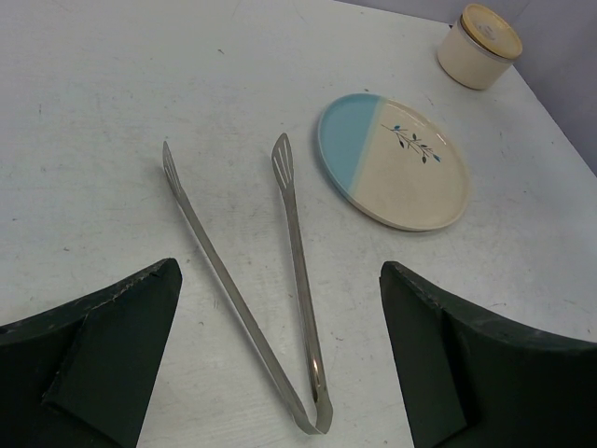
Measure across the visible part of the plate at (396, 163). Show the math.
True size ≈ 20.6 cm
Edges: (324, 112), (459, 215)
Size in the image = √((459 − 324)² + (215 − 112)²) = 170 px
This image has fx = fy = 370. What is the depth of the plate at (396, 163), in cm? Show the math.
Distance = focal length × true size ÷ size in the image = 370 × 20.6 ÷ 170 = 44.8 cm
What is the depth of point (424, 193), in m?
0.44
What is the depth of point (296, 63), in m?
0.50
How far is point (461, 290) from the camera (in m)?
0.39
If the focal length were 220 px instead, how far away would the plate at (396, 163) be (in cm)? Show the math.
Distance = focal length × true size ÷ size in the image = 220 × 20.6 ÷ 170 = 26.7 cm
